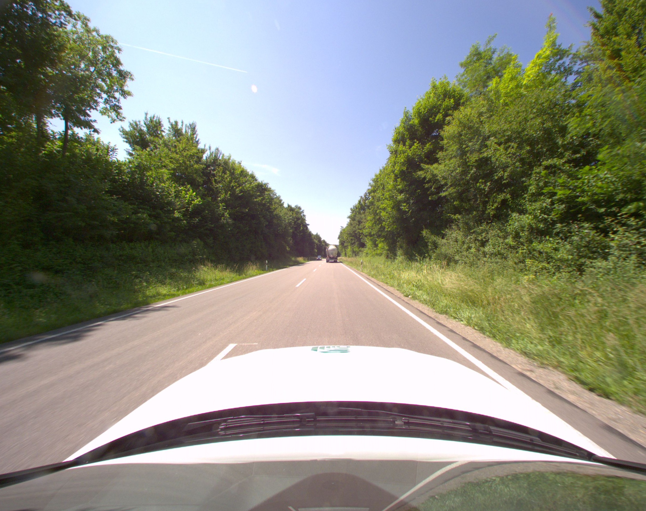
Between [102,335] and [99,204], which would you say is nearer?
[102,335]

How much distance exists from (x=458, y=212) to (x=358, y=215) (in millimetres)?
42462

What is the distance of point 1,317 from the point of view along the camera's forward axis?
6.61 metres

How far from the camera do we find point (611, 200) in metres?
6.93

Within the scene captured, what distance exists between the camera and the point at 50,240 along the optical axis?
10.9m

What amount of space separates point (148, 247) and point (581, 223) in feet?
68.9

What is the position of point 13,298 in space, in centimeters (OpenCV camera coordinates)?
(-939, 130, 723)

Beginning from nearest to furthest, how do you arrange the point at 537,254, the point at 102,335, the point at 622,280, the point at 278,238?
the point at 102,335 → the point at 622,280 → the point at 537,254 → the point at 278,238

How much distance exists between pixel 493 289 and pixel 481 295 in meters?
0.92

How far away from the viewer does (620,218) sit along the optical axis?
674 centimetres

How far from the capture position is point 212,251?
71.4 feet

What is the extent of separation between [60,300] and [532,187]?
17152mm

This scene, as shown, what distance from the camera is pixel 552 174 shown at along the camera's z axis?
28.8ft

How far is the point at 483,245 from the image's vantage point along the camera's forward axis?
1210 cm

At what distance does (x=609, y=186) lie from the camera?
6810 mm

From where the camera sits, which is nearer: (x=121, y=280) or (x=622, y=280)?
(x=622, y=280)

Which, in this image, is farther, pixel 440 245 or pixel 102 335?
pixel 440 245

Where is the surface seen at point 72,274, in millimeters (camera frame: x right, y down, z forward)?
(-10380, 836, 9856)

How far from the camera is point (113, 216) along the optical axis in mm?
11697

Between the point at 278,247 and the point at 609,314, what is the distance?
48.2m

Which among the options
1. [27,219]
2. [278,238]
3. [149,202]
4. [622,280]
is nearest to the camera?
[622,280]

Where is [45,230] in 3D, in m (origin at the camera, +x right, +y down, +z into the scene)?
(-13.14, -1.06, 11.26)

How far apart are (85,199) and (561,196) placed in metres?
19.9
